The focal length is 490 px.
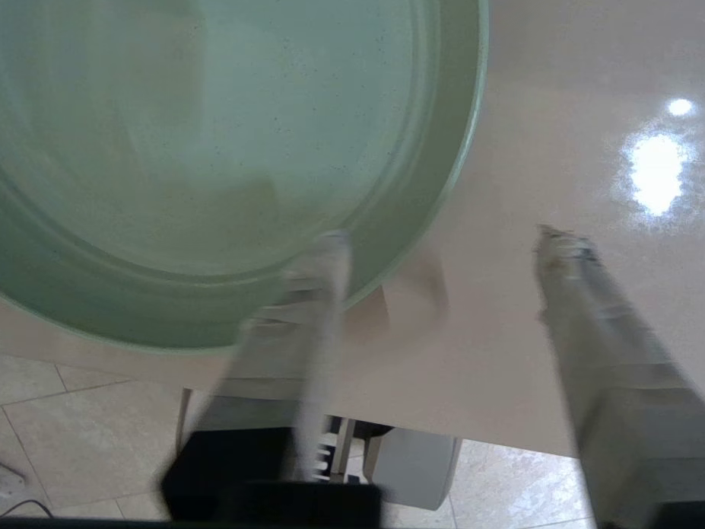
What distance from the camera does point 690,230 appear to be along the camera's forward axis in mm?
160

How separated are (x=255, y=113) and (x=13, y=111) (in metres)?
0.082

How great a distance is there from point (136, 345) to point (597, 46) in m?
0.182

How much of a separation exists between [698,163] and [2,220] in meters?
0.239

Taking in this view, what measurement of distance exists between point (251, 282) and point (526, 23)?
12.9 centimetres

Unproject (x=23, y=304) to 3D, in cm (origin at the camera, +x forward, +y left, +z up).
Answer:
(17.5, 10.9, -1.3)

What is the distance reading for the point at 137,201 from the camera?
0.614ft

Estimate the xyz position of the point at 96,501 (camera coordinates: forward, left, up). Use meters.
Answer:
(1.346, 0.666, -0.622)

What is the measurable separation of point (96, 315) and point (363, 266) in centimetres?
10.2

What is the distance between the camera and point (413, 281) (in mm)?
176

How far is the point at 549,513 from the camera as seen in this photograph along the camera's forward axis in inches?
50.86

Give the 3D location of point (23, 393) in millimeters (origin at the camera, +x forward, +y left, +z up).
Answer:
(1261, 789, -312)

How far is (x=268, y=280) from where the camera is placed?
184 mm

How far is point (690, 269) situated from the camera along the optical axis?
0.163 metres

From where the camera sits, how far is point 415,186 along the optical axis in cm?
14.3

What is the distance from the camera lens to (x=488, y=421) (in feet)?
0.621

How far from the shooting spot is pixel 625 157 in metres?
0.155

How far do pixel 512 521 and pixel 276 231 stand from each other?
1.422 m
